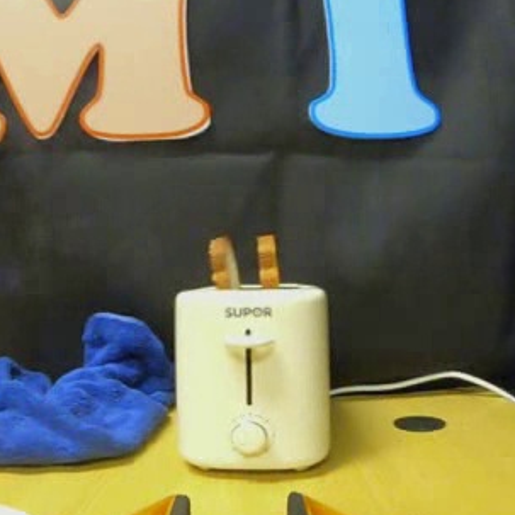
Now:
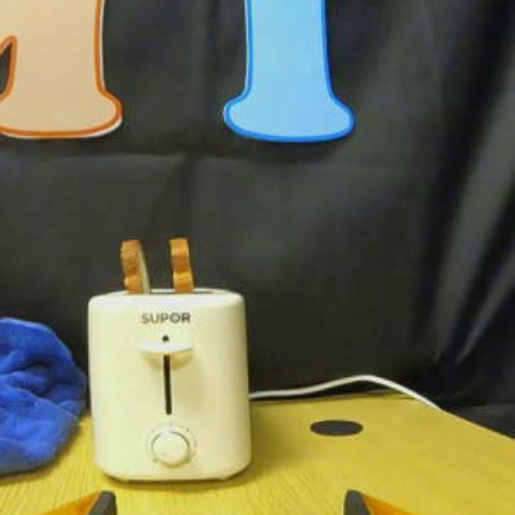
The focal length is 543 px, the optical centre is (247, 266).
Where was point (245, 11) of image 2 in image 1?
[325, 10]
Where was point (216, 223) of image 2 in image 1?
[307, 220]
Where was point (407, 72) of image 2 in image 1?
[490, 65]
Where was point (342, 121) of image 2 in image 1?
[428, 117]
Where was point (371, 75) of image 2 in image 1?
[454, 70]
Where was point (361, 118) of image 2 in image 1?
[446, 113]
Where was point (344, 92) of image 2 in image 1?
[428, 88]
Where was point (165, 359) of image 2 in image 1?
[247, 352]
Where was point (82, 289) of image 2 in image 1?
[174, 285]
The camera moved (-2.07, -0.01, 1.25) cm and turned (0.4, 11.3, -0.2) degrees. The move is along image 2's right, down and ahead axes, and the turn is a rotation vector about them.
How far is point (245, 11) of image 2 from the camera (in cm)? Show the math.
Match in image 1: (325, 10)
Lens distortion: too large to triangulate
Estimated depth ≈ 64.2 cm
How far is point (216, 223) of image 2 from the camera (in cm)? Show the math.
Match in image 1: (307, 220)
Lens distortion: too large to triangulate
Estimated depth ≈ 65.0 cm
